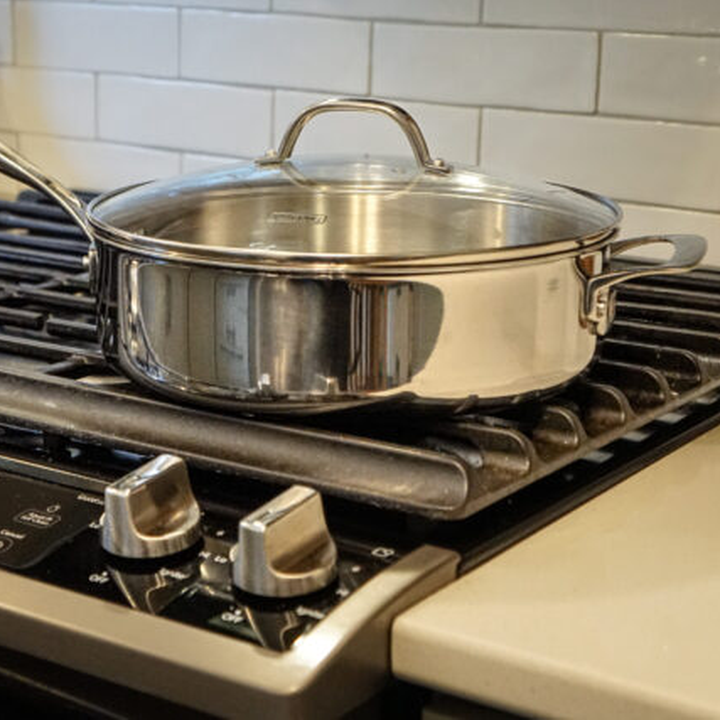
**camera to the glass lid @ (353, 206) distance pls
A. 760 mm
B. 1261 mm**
B.

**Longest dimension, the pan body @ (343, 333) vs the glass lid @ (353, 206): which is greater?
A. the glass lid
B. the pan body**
A.

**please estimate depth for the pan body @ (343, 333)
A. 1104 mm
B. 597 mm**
A.

